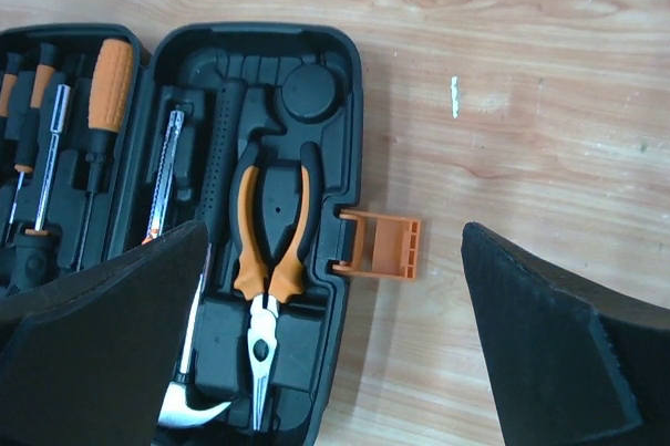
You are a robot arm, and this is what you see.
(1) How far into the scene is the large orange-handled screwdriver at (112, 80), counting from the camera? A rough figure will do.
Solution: 28 cm
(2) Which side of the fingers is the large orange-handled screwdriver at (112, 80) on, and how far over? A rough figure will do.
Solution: 15 cm to the left
